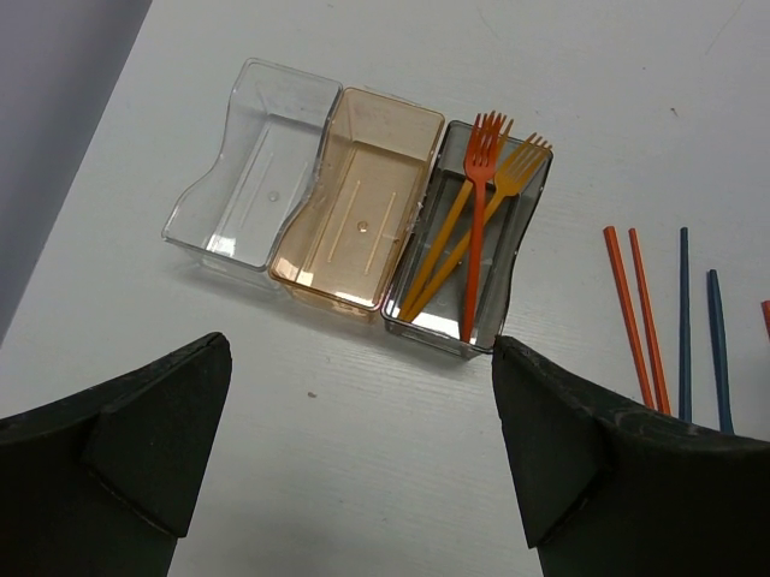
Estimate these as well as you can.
Is the orange fork at (x=483, y=147) leftward or rightward of the gripper? Answer: right
What is the remaining forward travel for the fingers to reach the thin orange utensil at (x=610, y=235)? In m, please. Answer: 0.21 metres
Which way is the thin orange utensil at (x=610, y=235) from the gripper, left or right? Answer: right
How much further along its pointing direction must the tool tip go to reach the level of the orange fork at (x=483, y=147)? In m, please. Answer: 0.22 metres
